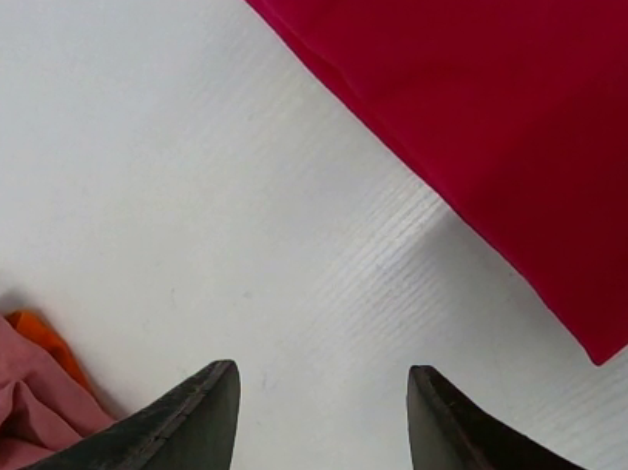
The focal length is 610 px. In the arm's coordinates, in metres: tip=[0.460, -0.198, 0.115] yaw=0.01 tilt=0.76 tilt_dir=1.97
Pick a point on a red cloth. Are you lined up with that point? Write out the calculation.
Red cloth: at (619, 96)
Going straight down, the gripper lands at: (410, 308)
Offset right in the picture ~ 0.067 m
Offset up in the picture ~ 0.074 m
Picture right, in the arm's axes = (cos(yaw), sin(yaw)) = (cos(0.01), sin(0.01)) = (1.000, 0.010)
Picture up, in the arm's axes = (-sin(yaw), cos(yaw)) = (-0.010, 1.000)
Move = offset right * picture right + offset up * picture up = 0.067 * (1.000, 0.010) + 0.074 * (-0.010, 1.000) = (0.066, 0.075) m
New position = tip + move = (0.460, -0.198) + (0.066, 0.075) = (0.526, -0.123) m
Length of the move = sqrt(0.066**2 + 0.075**2) = 0.100 m
Lined up (within 0.02 m)? 0.100 >= 0.02, so no
